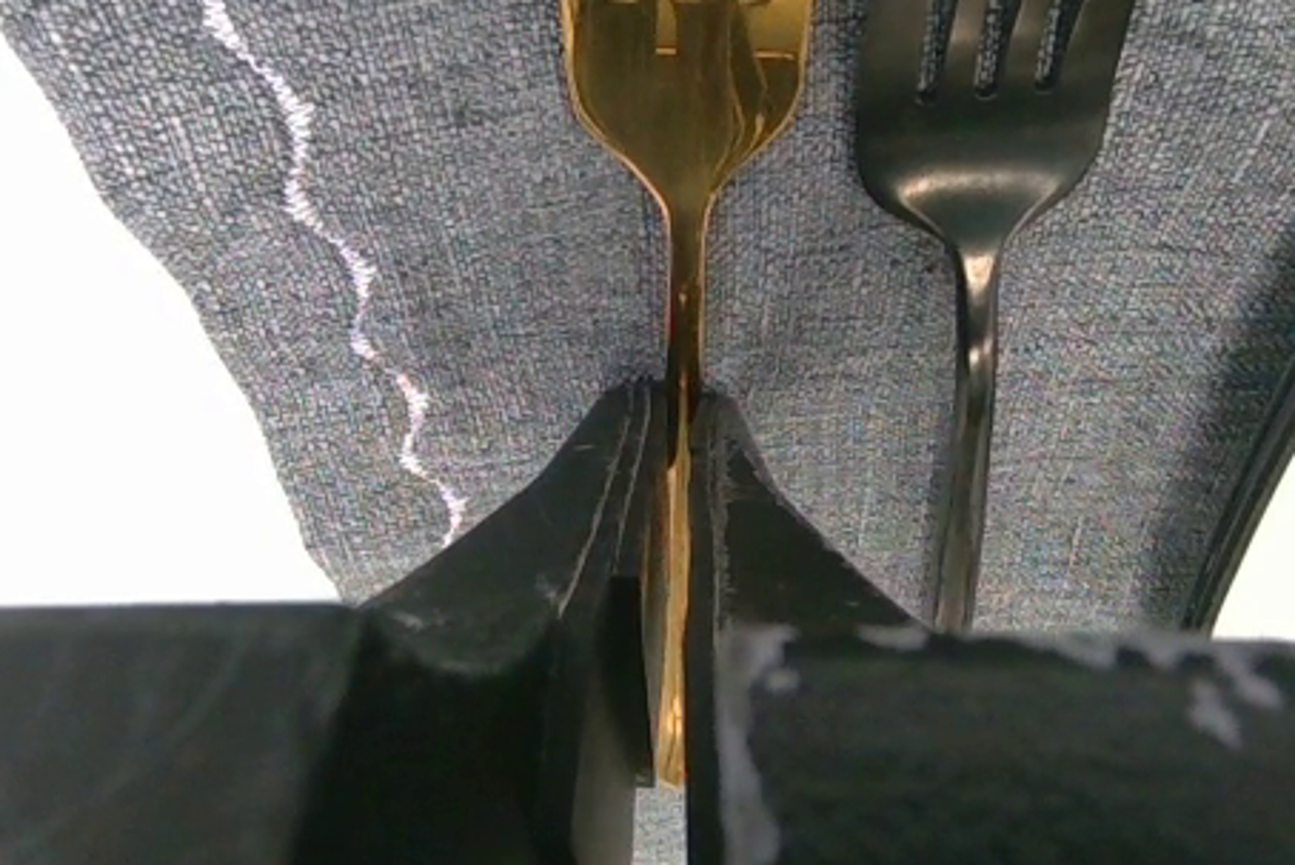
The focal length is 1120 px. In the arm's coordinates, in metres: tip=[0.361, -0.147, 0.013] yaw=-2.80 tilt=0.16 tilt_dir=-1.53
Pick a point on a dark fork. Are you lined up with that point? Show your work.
Dark fork: at (974, 155)
Where the gripper would land: (682, 409)
Offset right in the image: about 0.032 m
Offset up in the image: about 0.043 m
Image right, in the arm's axes = (cos(yaw), sin(yaw)) = (cos(-2.80), sin(-2.80)) = (-0.942, -0.335)
Image up, in the arm's axes = (-sin(yaw), cos(yaw)) = (0.335, -0.942)
Move = offset right * image right + offset up * image up = 0.032 * (-0.942, -0.335) + 0.043 * (0.335, -0.942) = (-0.016, -0.051) m
Goal = tip + move = (0.361, -0.147) + (-0.016, -0.051) = (0.345, -0.198) m
Length of the move = sqrt((-0.016)^2 + (-0.051)^2) = 0.053 m
Lined up (within 0.02 m)? 0.053 >= 0.02, so no
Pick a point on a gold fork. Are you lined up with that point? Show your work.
Gold fork: at (683, 75)
Where the gripper would land: (682, 409)
Offset right in the image: about 0.002 m
Offset up in the image: about 0.056 m
Image right, in the arm's axes = (cos(yaw), sin(yaw)) = (cos(-2.80), sin(-2.80)) = (-0.942, -0.335)
Image up, in the arm's axes = (-sin(yaw), cos(yaw)) = (0.335, -0.942)
Move = offset right * image right + offset up * image up = 0.002 * (-0.942, -0.335) + 0.056 * (0.335, -0.942) = (0.017, -0.053) m
Goal = tip + move = (0.361, -0.147) + (0.017, -0.053) = (0.378, -0.200) m
Length of the move = sqrt(0.017^2 + (-0.053)^2) = 0.056 m
Lined up (within 0.02 m)? 0.056 >= 0.02, so no
